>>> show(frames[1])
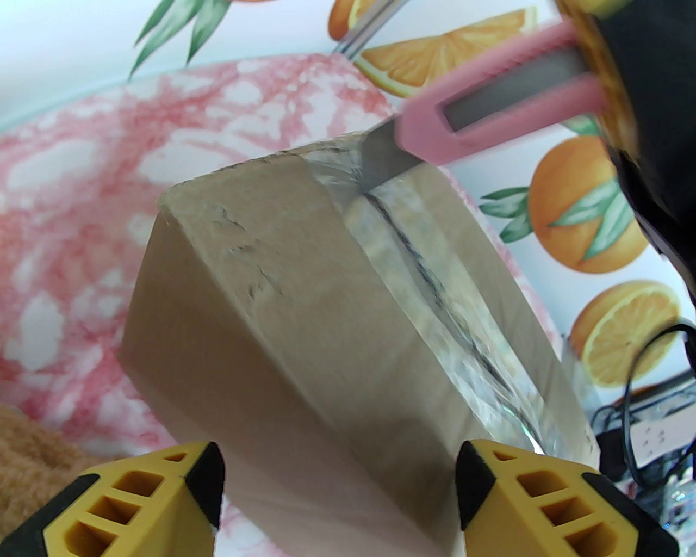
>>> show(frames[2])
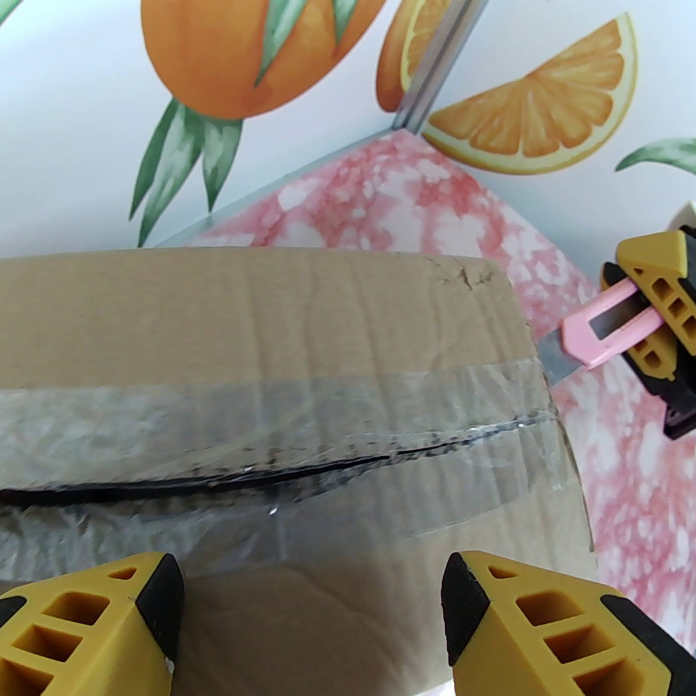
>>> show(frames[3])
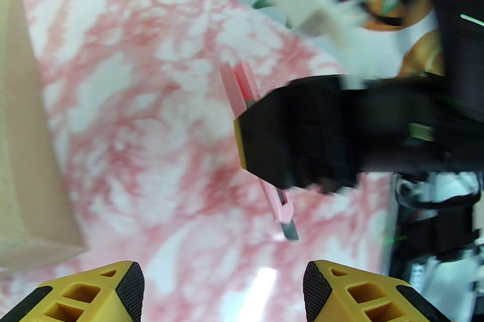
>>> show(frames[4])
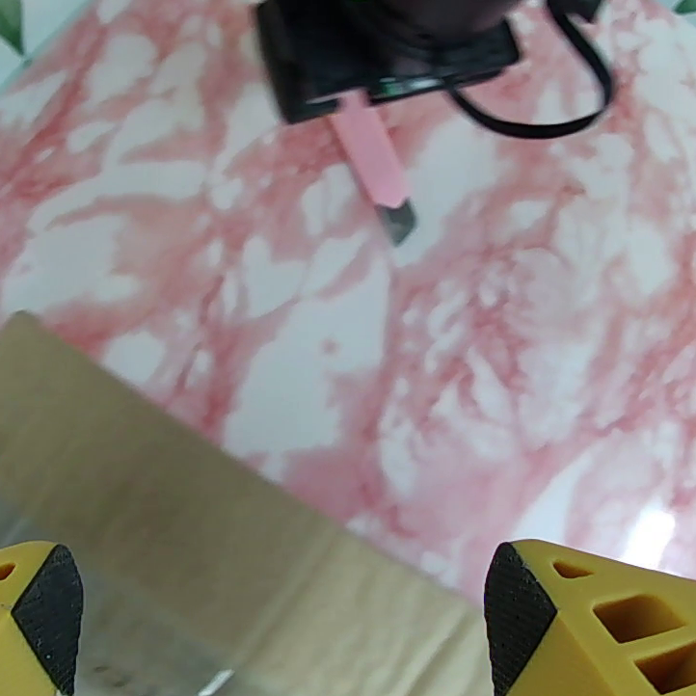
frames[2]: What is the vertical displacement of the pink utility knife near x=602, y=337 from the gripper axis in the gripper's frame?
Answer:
A correction of 16 mm up.
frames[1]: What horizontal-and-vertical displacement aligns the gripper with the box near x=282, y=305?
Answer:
Move 7 mm to the left and 39 mm up.
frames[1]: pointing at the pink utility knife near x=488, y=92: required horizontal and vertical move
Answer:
Shift it 48 mm to the right and 90 mm up.
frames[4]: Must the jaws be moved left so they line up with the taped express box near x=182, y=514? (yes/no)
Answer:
yes
